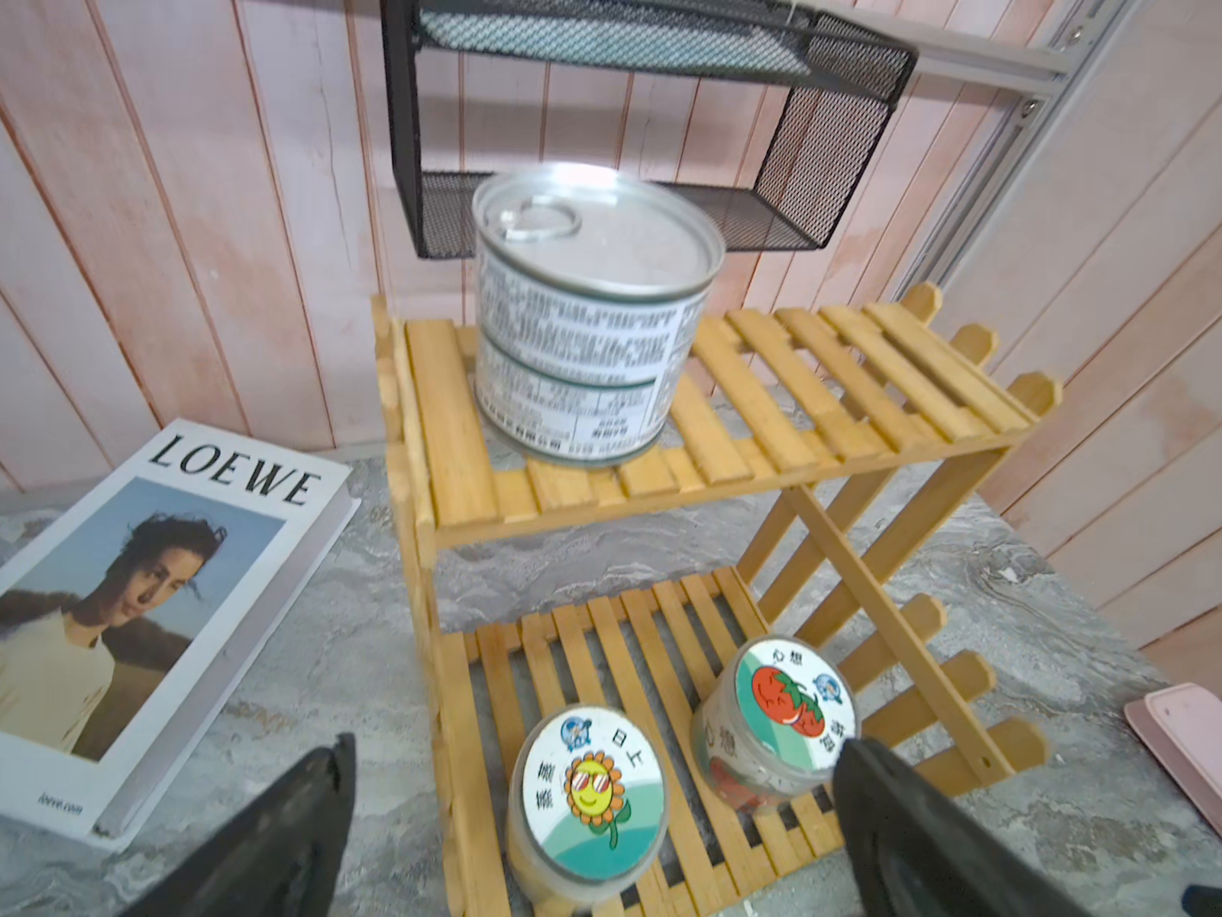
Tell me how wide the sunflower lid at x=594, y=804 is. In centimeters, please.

~7.3 centimeters.

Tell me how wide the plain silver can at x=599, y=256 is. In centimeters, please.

~6.5 centimeters.

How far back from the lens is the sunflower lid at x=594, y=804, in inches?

~10.3 inches.

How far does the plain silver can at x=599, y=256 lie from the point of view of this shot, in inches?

~5.4 inches.

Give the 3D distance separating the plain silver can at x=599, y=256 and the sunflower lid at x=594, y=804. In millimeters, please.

~246 millimeters.

